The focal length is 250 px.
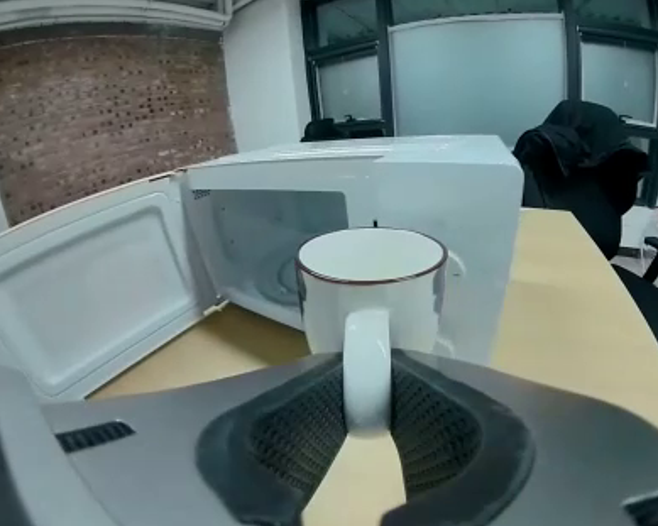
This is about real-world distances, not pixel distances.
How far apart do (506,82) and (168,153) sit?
3.509 meters

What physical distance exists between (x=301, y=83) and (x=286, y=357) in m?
2.979

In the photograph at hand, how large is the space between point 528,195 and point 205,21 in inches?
138.18

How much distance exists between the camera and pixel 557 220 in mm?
564

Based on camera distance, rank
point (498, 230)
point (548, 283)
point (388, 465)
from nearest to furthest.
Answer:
point (498, 230)
point (388, 465)
point (548, 283)

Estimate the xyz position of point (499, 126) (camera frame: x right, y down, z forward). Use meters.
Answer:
(1.519, -1.230, 1.787)

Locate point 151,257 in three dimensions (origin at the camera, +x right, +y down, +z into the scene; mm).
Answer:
(-282, -2, 380)

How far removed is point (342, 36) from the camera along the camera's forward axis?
2177 mm

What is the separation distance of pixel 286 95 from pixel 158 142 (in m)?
1.503

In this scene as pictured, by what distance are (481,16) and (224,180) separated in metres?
2.645

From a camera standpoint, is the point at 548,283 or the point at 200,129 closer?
the point at 548,283

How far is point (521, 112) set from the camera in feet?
5.287

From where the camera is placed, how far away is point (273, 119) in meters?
2.728

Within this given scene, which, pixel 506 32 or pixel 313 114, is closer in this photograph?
pixel 506 32

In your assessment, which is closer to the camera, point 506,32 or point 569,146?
point 569,146

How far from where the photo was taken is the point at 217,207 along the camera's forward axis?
43.3 cm

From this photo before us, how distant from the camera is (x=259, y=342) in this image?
400 mm

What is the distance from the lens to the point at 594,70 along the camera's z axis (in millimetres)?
1043

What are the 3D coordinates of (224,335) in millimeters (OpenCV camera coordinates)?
(-175, 122, 423)

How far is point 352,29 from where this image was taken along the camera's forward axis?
2086 mm

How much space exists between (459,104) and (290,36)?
1.919 m

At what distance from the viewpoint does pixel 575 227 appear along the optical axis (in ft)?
1.683

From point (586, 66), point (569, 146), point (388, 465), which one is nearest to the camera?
point (388, 465)
